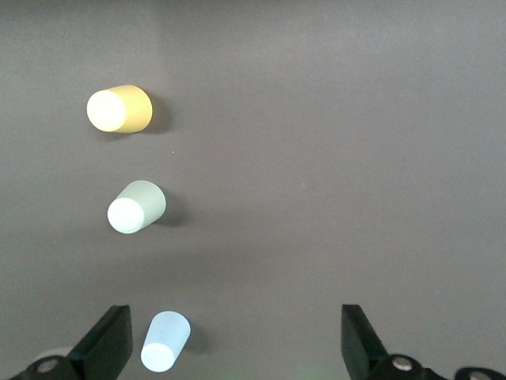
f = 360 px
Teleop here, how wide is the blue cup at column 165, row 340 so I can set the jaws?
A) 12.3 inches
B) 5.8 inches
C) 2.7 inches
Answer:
C)
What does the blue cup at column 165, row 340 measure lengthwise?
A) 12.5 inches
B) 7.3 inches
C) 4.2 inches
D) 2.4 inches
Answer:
C)
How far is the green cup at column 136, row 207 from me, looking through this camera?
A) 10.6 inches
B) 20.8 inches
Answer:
B)
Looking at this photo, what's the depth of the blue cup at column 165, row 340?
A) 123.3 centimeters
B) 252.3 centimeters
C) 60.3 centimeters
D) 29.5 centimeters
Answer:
C)
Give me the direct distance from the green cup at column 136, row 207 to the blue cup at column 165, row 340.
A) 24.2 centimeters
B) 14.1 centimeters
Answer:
A)
